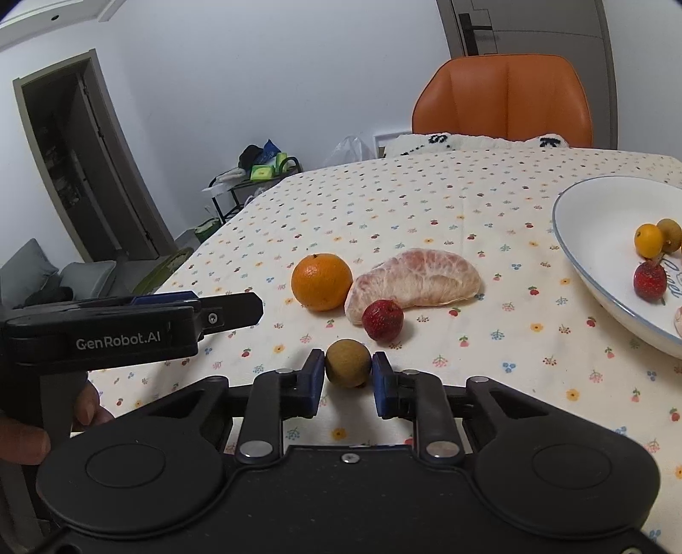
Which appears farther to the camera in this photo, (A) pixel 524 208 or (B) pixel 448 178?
(B) pixel 448 178

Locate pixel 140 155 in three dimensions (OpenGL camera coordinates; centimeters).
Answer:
(-174.2, 104.5, -206.9)

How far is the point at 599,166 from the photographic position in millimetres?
301

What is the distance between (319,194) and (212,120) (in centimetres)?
192.7

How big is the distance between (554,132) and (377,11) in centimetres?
125.3

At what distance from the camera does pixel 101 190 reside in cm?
223.0

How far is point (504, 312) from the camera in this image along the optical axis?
0.582 ft

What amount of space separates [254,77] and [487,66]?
4.878 ft

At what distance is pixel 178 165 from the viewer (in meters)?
2.143

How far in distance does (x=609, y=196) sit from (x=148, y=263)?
3.164 m

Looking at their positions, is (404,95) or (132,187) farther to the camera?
(132,187)

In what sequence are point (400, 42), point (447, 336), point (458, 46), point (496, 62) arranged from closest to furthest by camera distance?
point (447, 336) < point (496, 62) < point (458, 46) < point (400, 42)

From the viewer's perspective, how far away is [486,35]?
107.8cm

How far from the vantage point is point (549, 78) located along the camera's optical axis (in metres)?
0.500

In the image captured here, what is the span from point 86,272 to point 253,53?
5.058ft

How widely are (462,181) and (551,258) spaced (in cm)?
17.6

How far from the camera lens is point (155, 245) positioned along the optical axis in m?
2.479

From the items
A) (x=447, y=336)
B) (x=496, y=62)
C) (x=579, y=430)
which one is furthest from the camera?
(x=496, y=62)

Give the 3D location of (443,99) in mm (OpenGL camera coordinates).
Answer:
(239, 469, -699)

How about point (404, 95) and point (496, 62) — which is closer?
point (496, 62)

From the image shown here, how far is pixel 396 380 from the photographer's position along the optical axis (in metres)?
0.100

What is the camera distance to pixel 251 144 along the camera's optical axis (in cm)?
187.1

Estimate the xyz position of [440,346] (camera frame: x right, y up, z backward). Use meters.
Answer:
(0.050, -0.037, -0.172)
